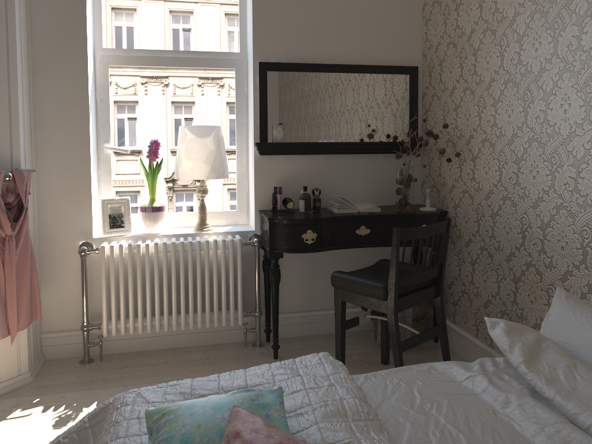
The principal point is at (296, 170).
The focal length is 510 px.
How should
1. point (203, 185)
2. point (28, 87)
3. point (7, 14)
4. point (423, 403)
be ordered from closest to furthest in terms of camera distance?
point (423, 403) < point (7, 14) < point (28, 87) < point (203, 185)

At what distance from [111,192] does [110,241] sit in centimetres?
36

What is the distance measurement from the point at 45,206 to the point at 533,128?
8.54 ft

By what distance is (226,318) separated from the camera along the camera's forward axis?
3043mm

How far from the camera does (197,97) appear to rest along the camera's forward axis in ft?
10.9

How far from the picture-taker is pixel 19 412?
236 centimetres

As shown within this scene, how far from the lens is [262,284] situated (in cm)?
321

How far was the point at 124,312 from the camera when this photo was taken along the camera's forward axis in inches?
113

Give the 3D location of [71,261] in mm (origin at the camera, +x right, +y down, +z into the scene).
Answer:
(-1299, 526, 2950)

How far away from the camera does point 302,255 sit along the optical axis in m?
3.26

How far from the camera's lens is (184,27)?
330 cm

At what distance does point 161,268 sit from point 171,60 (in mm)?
1305

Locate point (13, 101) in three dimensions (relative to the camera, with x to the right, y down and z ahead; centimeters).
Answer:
(-142, -35, 256)

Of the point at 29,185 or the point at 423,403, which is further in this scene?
the point at 29,185

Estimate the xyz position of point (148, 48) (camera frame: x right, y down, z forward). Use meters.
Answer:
(-0.94, -0.78, 3.26)

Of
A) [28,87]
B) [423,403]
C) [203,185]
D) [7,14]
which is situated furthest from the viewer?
[203,185]

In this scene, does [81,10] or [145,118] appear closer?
[81,10]

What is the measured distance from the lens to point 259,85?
312 cm

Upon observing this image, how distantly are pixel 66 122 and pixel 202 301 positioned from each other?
4.35 feet

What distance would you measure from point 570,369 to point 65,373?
8.10 feet

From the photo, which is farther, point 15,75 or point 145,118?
point 145,118

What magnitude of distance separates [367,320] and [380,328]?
1.18 ft

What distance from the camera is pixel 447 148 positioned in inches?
121
